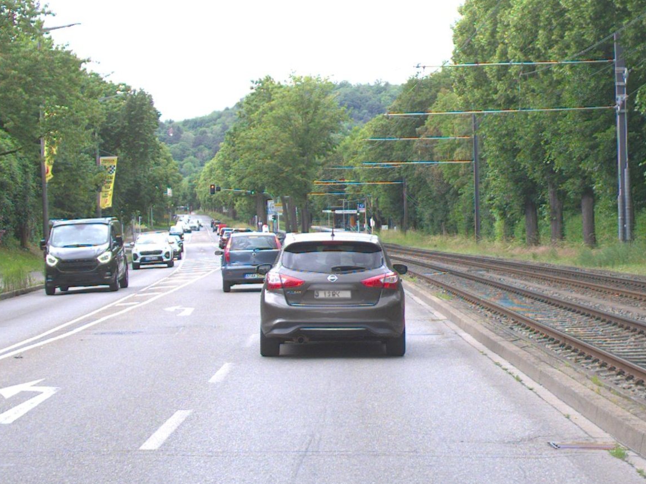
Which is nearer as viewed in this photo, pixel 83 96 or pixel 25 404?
pixel 25 404

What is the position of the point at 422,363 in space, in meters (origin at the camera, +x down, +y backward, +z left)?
(1.39, -21.98, -1.15)

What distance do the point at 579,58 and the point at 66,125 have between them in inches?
786

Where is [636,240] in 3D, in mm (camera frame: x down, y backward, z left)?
(-39, -66508, -10902)

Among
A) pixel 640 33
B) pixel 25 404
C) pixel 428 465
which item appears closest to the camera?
pixel 428 465

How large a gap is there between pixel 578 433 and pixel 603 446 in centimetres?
78

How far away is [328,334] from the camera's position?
72.9 feet

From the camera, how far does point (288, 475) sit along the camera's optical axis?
11.7 meters

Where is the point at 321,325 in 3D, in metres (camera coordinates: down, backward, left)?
(0.96, -22.12, 0.02)

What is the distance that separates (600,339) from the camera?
92.6 feet

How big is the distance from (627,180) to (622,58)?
5.65 metres

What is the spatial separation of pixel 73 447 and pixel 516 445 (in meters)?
3.13

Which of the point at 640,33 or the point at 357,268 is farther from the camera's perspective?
the point at 640,33

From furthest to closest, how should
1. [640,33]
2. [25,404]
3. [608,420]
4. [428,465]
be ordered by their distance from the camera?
[640,33] > [25,404] > [608,420] > [428,465]

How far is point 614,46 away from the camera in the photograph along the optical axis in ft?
239

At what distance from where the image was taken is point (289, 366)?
21.6m

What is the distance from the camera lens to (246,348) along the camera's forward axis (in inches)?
986

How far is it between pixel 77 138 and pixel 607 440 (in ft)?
208

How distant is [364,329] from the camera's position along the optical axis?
22125 millimetres

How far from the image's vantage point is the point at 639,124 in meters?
70.5

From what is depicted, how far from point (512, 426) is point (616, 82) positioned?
5900 cm

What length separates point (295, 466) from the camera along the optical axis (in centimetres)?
1230
